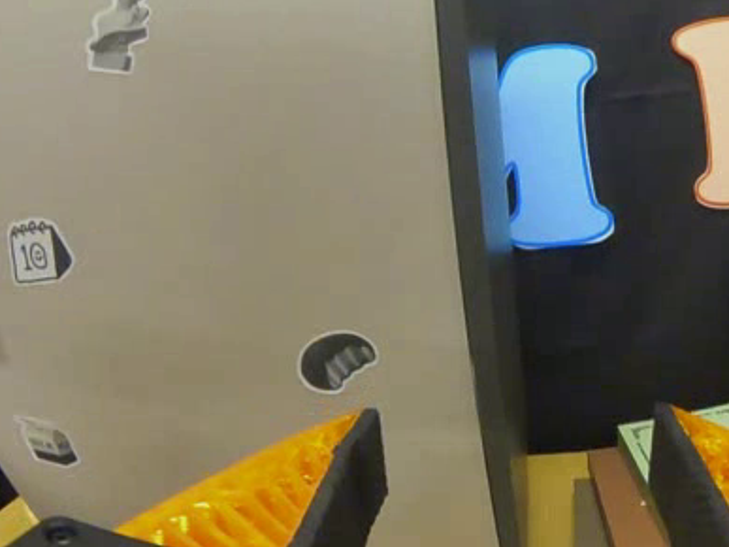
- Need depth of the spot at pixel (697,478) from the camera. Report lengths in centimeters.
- About 10.5 cm from the camera.
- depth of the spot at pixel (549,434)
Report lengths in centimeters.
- About 87.1 cm.
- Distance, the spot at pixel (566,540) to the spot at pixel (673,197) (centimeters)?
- I get 53.9 cm.
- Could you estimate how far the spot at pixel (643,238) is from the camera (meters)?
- Roughly 0.768 m from the viewpoint.
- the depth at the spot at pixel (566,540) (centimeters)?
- Its depth is about 62.4 cm.
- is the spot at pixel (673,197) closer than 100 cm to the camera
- Yes.
